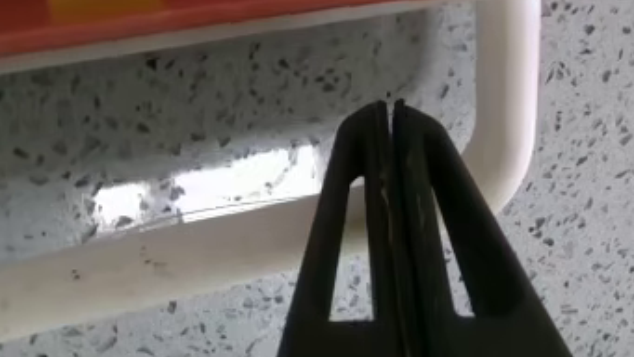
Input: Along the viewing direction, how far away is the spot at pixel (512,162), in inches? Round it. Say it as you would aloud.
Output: six inches
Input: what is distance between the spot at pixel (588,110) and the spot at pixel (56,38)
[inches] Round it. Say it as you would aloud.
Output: six inches
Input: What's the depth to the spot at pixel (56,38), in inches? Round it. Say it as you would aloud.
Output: three inches
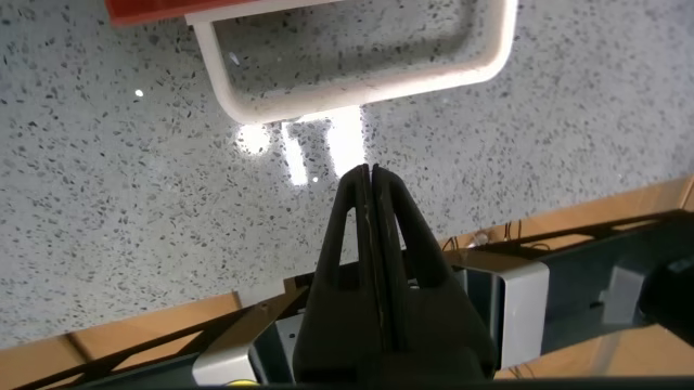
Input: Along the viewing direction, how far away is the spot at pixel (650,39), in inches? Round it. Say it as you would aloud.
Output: nine inches
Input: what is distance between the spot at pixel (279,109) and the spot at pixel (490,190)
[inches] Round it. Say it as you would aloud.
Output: seven inches
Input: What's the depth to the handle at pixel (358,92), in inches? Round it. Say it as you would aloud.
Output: seven inches
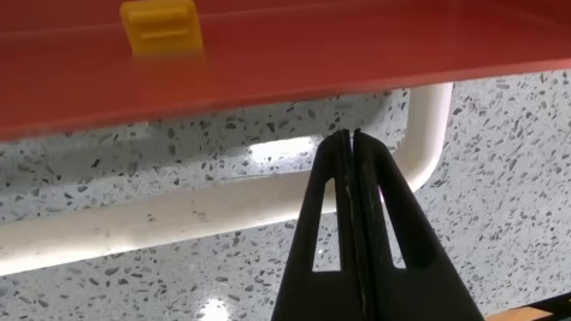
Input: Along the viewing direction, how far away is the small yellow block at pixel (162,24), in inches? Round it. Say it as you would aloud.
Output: three inches
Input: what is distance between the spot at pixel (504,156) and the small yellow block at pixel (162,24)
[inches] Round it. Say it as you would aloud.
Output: six inches
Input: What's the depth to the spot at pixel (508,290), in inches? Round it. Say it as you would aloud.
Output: nine inches
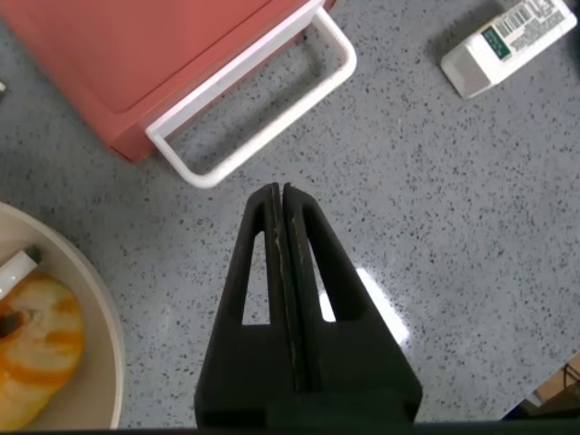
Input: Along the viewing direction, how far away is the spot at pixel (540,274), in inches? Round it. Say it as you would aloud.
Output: fourteen inches
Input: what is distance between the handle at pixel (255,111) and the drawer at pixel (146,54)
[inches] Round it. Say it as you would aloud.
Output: four inches
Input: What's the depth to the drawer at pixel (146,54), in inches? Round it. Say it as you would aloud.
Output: nine inches
